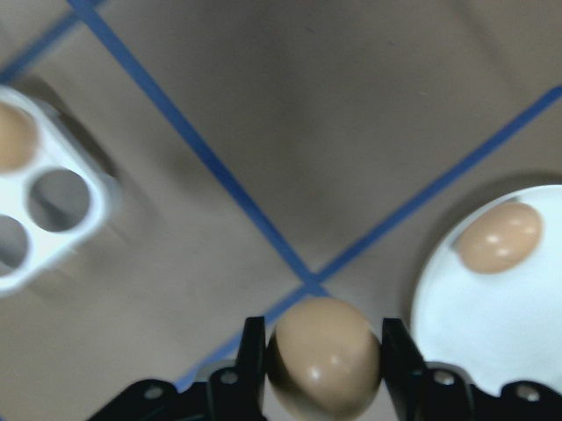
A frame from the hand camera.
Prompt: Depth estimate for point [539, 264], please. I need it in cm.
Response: Around 30.5 cm.

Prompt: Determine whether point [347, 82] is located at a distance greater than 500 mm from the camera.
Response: No.

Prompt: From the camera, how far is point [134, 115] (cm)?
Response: Around 26.0 cm.

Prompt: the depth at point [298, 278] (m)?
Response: Around 0.291 m.

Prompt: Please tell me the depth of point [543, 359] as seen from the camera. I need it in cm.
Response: Around 32.3 cm.

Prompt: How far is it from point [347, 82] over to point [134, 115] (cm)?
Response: Around 14.0 cm.

